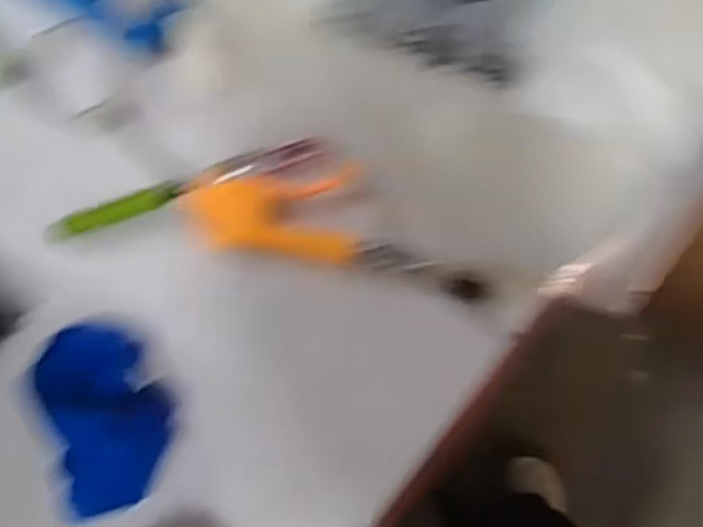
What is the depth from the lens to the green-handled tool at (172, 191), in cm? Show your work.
Edges: (48, 231), (322, 144)
Actual size across the line of sight ≈ 23.3 cm
Size in the image = sqrt((322 - 48)^2 + (231 - 144)^2) = 287 px
Focal length ≈ 800 px
Distance = focal length * actual size / size in the image = 800 * 23.3 / 287 = 64.9 cm
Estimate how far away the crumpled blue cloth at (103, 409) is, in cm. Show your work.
Edges: (79, 322), (137, 504)
Actual size across the line of sight ≈ 14.7 cm
Size in the image = sqrt((137 - 79)^2 + (504 - 322)^2) = 191 px
Distance = focal length * actual size / size in the image = 800 * 14.7 / 191 = 61.6 cm
